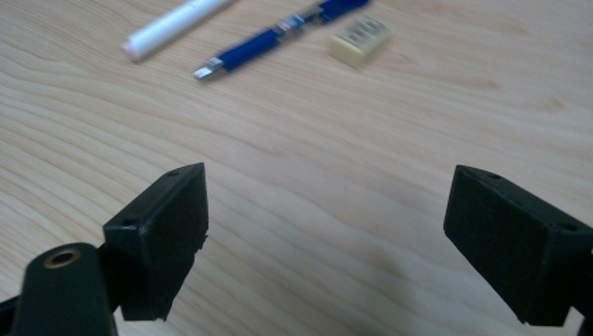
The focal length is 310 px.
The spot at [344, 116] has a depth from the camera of 16cm.
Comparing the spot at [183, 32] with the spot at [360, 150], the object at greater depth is the spot at [183, 32].
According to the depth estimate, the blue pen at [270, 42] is 18cm from the camera.
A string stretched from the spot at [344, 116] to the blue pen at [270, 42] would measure 7cm.
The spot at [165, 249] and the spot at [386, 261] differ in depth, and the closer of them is the spot at [165, 249].
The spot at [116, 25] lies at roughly 20cm from the camera.
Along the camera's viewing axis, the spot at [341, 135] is 15cm out.
